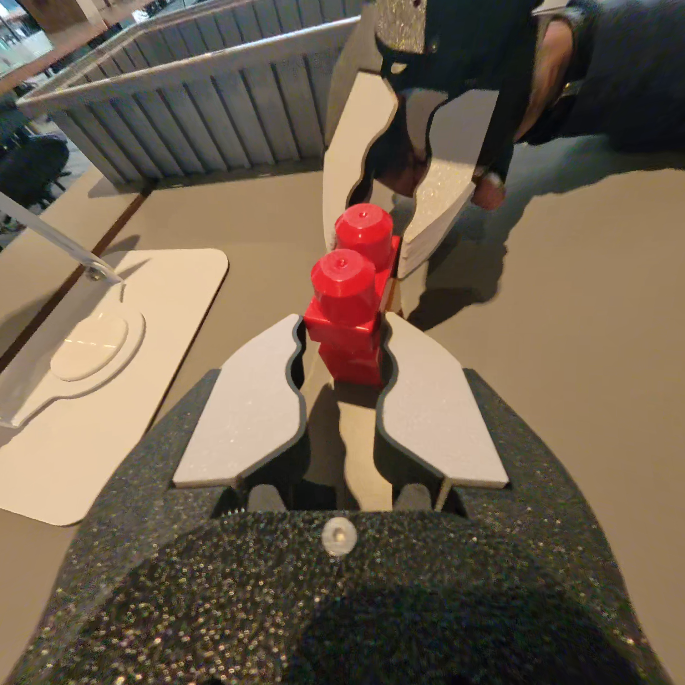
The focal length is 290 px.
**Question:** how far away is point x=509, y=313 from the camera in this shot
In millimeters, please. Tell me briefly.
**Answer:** About 183 mm from the camera.

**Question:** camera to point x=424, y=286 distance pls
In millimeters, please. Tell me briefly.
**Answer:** About 207 mm from the camera.

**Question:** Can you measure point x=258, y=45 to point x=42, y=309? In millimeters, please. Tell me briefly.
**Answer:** My estimate is 317 mm.

